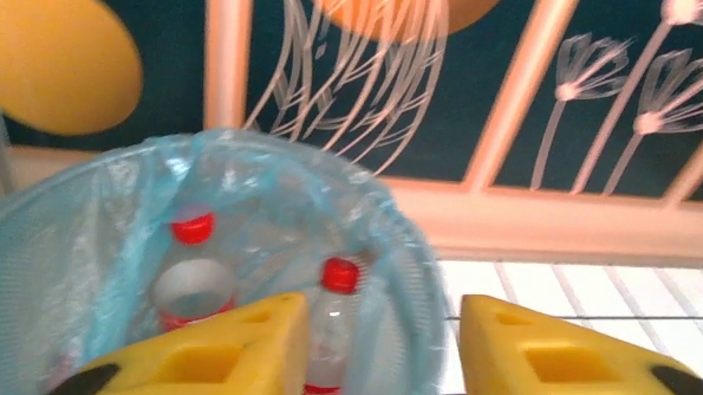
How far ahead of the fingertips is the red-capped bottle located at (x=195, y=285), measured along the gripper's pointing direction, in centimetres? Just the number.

20.0

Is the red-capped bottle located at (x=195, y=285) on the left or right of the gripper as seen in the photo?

left

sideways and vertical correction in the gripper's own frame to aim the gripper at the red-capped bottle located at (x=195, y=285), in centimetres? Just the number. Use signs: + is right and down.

(-14.0, 18.0)

